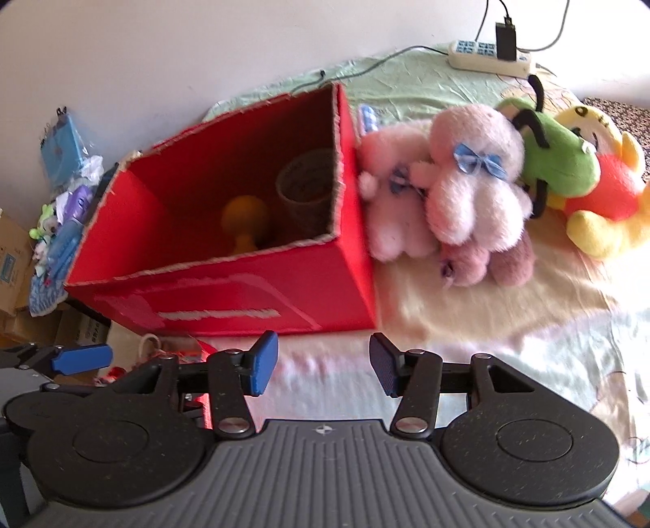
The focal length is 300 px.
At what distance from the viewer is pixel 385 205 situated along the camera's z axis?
0.801 feet

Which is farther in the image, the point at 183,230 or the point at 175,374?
the point at 183,230

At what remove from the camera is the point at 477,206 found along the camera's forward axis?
0.596 ft

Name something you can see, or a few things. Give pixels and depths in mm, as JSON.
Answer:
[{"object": "orange bulb-shaped toy", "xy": [244, 223], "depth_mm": 301}, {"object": "power strip", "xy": [488, 57], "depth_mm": 389}, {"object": "green plush", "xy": [557, 163], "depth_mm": 172}, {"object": "red cardboard box", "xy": [228, 293], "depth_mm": 200}]

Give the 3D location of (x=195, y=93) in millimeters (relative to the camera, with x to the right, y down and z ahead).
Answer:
(-328, -428, 629)

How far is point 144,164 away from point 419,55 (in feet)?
1.803

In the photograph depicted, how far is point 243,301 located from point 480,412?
18.0 cm

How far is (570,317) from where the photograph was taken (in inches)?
7.67

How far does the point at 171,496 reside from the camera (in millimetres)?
34

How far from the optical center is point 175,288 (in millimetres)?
196

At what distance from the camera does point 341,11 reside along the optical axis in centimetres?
46.5

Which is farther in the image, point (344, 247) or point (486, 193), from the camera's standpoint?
point (486, 193)

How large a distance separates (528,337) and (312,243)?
0.194 m

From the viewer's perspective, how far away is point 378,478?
0.042 meters

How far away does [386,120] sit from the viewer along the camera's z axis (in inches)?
15.99

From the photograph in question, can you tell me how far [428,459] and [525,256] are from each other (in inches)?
8.62

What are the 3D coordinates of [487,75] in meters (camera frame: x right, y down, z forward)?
(0.290, -0.336, 0.408)

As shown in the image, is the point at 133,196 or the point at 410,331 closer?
the point at 410,331
